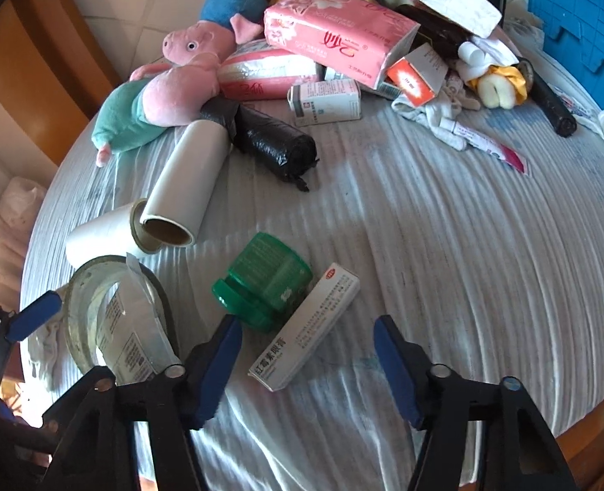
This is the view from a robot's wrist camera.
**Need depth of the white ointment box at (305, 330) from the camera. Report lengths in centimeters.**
approx. 11.9 cm

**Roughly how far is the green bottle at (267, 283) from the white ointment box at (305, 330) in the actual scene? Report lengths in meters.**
approx. 0.029 m

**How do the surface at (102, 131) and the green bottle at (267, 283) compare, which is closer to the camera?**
the green bottle at (267, 283)

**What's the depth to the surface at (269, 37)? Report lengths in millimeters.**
approx. 182 mm

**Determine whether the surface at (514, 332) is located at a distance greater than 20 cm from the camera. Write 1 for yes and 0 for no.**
0

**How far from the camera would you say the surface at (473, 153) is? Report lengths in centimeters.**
approx. 17.4 cm

